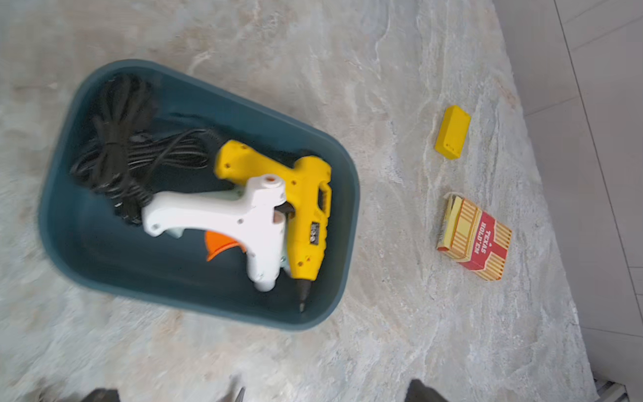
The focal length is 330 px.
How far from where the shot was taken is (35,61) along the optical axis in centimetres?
24.2

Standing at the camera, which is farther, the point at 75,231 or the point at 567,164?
the point at 567,164

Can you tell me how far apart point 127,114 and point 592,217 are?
2.094 feet

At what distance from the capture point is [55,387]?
225 millimetres

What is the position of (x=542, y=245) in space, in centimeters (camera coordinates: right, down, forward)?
(30.7, 6.1, 53.4)

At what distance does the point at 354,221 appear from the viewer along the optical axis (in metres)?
0.306

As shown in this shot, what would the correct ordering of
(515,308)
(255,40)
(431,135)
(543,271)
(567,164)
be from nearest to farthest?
1. (255,40)
2. (431,135)
3. (515,308)
4. (543,271)
5. (567,164)

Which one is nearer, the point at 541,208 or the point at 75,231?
the point at 75,231

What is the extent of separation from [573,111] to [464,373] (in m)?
0.390

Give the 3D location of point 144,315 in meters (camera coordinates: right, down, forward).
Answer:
(-0.155, 0.094, 0.264)

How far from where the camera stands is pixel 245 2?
13.51 inches

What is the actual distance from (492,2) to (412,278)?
40.0 cm

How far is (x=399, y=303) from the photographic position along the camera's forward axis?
1.307 feet

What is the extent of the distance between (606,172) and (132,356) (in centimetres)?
64.4

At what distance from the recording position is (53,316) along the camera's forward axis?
23.0 centimetres

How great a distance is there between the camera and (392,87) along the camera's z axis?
1.402ft

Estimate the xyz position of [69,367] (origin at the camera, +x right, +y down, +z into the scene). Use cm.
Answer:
(-20.2, 12.6, 23.2)

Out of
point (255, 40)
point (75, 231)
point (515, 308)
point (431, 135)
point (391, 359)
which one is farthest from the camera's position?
point (515, 308)

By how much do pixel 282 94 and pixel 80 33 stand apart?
192 mm

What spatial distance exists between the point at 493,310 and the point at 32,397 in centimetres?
50.8

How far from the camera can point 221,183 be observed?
1.014ft

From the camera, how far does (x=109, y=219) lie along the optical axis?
0.845 ft
